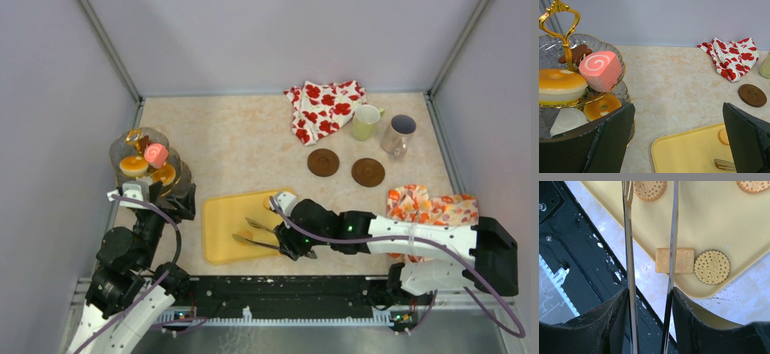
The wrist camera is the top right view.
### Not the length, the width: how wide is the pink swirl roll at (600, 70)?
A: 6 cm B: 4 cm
A

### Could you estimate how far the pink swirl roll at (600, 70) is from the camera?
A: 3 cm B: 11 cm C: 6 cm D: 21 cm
D

